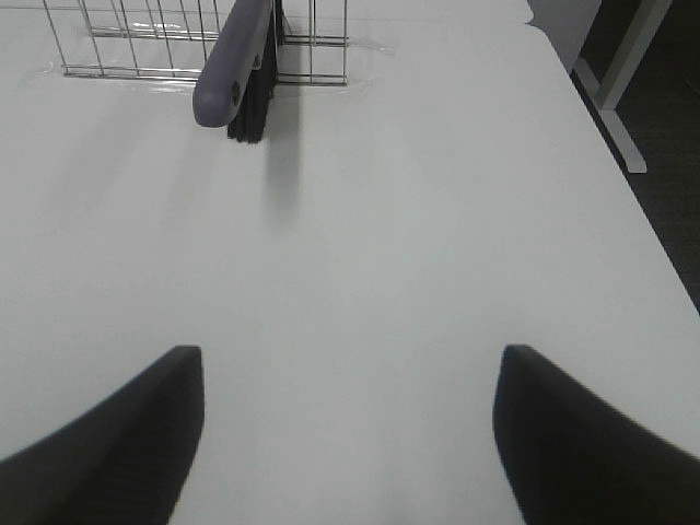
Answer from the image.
Guess how far the spot at (667, 103) is from the lens. Roughly is fine.

1.70 m

Estimate the camera's range to the spot at (562, 147). Roughly is fine.

0.54 m

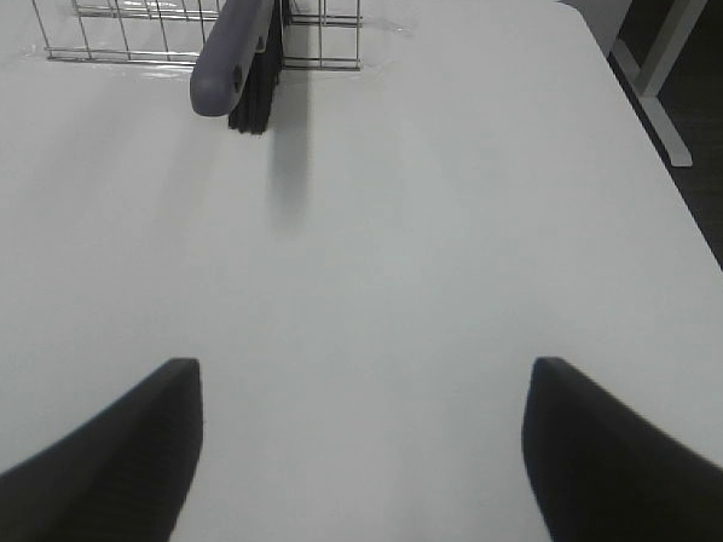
Guess how far the spot at (57, 269) is from the lens. Roughly is fine.

0.42 m

Estimate the camera's range to the spot at (204, 495). Roughly is fine.

0.33 m

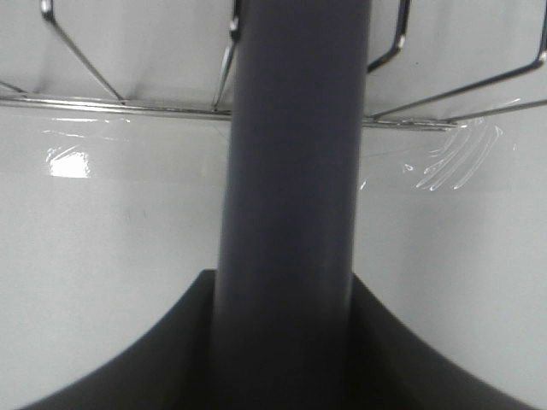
Guess how far the spot at (108, 106) is from the lens. Roughly is fine.

0.18 m

Estimate the camera's range to the spot at (176, 322). Roughly is fine.

0.09 m

